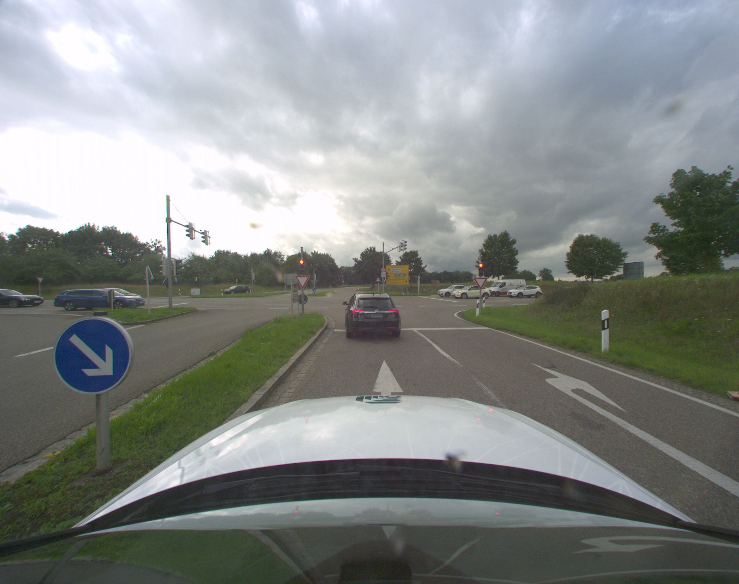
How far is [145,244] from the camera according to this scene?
63.8 metres

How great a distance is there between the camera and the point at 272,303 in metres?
25.9

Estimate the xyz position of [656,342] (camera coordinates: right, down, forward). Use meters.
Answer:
(7.47, 1.36, 7.32)

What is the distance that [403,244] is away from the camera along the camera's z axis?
3157 centimetres

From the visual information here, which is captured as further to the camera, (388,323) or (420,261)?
(420,261)

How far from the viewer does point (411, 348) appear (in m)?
7.97

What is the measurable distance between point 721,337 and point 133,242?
3206 inches

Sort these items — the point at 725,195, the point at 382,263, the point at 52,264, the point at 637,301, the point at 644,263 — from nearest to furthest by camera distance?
the point at 637,301 < the point at 725,195 < the point at 52,264 < the point at 644,263 < the point at 382,263

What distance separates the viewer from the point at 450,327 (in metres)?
11.3

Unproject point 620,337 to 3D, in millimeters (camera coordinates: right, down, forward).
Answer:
(7418, 1409, 8357)

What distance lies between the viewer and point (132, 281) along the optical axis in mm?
52891

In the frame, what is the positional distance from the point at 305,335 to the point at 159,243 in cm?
7409

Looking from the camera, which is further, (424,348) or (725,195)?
(725,195)

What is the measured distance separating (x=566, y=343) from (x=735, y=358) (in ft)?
9.24

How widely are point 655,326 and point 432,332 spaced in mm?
6424

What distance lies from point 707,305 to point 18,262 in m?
68.7

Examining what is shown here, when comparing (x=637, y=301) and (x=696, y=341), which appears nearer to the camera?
(x=696, y=341)

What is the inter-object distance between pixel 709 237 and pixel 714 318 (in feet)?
31.0

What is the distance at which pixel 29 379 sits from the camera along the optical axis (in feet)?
17.9

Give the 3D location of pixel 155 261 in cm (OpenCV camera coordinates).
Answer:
(-4010, -526, 5058)

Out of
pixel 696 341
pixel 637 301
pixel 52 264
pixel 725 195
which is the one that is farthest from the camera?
pixel 52 264

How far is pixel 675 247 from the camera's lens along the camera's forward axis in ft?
47.2

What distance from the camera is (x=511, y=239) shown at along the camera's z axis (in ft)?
162
